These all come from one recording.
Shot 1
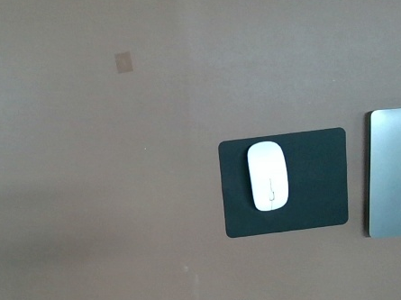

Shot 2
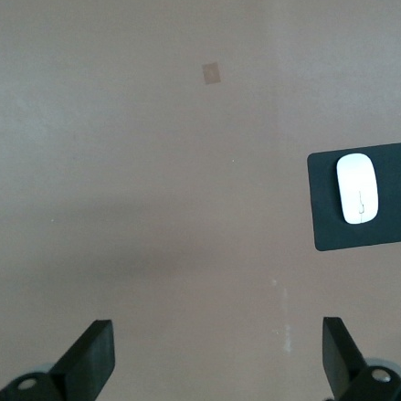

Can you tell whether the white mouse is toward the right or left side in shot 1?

right

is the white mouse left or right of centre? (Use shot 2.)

right

